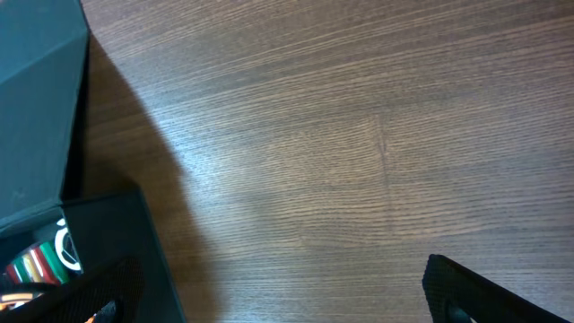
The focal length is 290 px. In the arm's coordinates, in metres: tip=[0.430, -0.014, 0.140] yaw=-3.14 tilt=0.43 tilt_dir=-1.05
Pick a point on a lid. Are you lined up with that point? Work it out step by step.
Lid: at (42, 25)
Where the gripper would land: (325, 192)
Offset right in the image ≈ -0.295 m
Offset up in the image ≈ 0.162 m
Image right, in the arm's axes = (cos(yaw), sin(yaw)) = (cos(-3.14), sin(-3.14)) = (-1.000, -0.002)
Image up, in the arm's axes = (-sin(yaw), cos(yaw)) = (0.002, -1.000)
Move = offset right * image right + offset up * image up = -0.295 * (-1.000, -0.002) + 0.162 * (0.002, -1.000) = (0.295, -0.161) m
New position = tip + move = (0.430, -0.014) + (0.295, -0.161) = (0.725, -0.175) m
Distance to move = sqrt(0.295^2 + (-0.161)^2) = 0.336 m
Lined up (within 0.02 m)? 0.336 >= 0.02, so no
